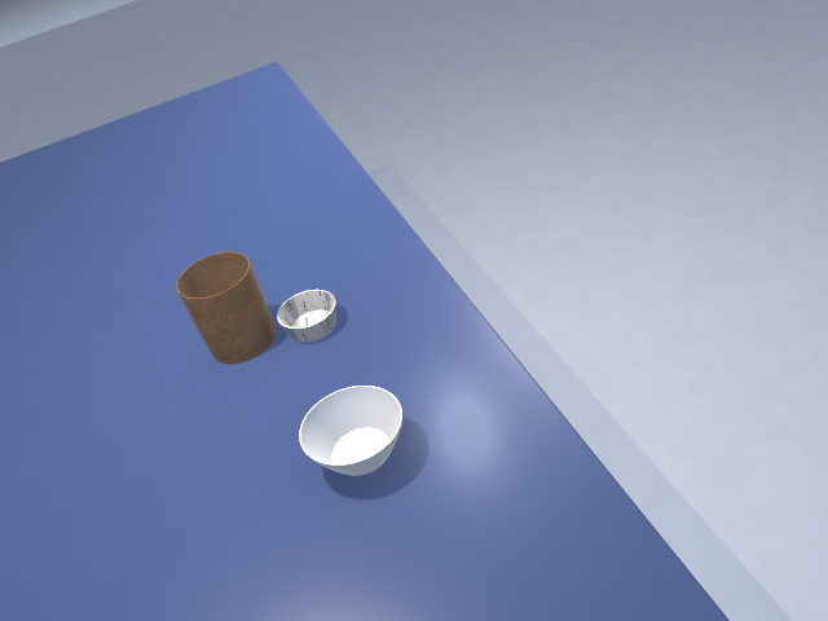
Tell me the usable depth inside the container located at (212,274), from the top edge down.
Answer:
8.5 centimeters
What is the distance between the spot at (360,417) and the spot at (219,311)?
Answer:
18.0 centimeters
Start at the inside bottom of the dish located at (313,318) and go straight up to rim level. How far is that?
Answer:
2.1 centimeters
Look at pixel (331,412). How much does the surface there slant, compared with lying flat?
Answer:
64 deg
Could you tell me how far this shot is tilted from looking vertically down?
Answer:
52 deg
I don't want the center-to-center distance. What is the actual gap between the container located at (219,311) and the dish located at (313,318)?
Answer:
0.8 centimeters
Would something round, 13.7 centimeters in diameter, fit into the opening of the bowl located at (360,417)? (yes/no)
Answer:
no
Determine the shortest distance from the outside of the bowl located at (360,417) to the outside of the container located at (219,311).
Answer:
14.4 centimeters
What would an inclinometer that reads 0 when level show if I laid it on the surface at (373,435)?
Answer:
2 deg
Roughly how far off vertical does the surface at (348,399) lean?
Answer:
23 deg
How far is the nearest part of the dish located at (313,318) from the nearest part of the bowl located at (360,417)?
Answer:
11.9 centimeters
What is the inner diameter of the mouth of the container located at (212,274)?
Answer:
7.2 centimeters
